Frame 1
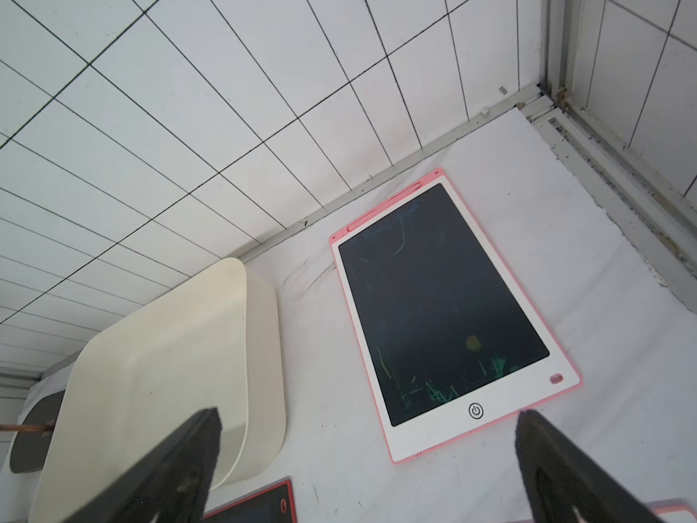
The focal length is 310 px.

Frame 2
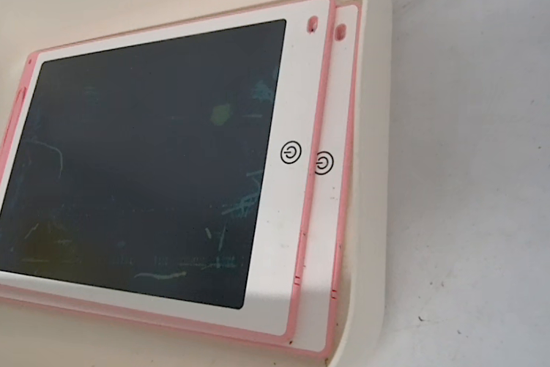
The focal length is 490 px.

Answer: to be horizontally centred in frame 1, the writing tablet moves left.
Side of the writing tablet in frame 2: left.
